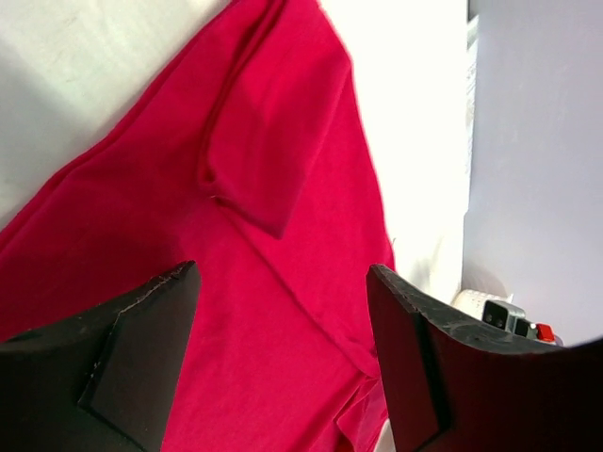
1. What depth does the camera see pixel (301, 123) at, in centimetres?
18.0 centimetres
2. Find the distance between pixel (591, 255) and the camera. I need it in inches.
20.8 inches
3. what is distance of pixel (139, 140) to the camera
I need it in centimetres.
12.7 centimetres
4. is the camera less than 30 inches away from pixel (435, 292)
Yes
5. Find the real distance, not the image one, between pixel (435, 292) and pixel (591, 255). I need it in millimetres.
223 millimetres
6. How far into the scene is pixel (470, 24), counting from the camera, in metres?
0.363 metres
